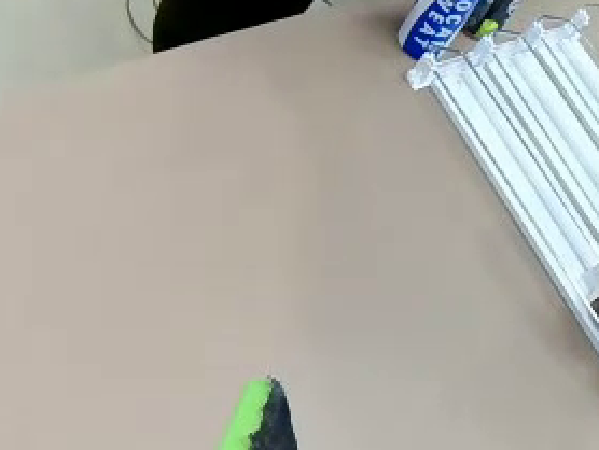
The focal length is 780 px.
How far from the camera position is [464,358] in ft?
2.085

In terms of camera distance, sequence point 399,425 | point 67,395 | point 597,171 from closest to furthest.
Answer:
point 67,395 → point 399,425 → point 597,171

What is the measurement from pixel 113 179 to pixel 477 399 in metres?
0.346

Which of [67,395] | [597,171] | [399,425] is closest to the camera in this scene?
[67,395]

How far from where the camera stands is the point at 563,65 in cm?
80.1

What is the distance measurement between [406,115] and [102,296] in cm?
32.7

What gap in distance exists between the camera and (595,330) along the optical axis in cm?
66.8

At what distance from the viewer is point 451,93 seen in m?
0.738

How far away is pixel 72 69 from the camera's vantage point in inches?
66.04

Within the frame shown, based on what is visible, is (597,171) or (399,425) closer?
(399,425)

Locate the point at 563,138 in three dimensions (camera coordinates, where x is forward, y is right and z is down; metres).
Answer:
(0.755, 0.265, -0.086)

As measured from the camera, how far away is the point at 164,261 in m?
0.608

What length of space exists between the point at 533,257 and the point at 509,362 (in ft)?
0.352

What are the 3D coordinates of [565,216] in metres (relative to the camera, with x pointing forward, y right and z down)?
(0.715, 0.253, -0.007)

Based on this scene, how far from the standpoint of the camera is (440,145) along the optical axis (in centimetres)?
71.9

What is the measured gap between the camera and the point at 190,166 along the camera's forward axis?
64.6 centimetres

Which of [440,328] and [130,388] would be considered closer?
[130,388]

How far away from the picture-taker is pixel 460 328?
25.48 inches

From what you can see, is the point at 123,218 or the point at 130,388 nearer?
the point at 130,388

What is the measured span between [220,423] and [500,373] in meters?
0.240

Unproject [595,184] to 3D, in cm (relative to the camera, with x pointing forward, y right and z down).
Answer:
(74.3, 29.6, -3.9)

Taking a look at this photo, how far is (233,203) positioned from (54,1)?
1.311 m

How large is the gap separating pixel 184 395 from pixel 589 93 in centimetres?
52.9
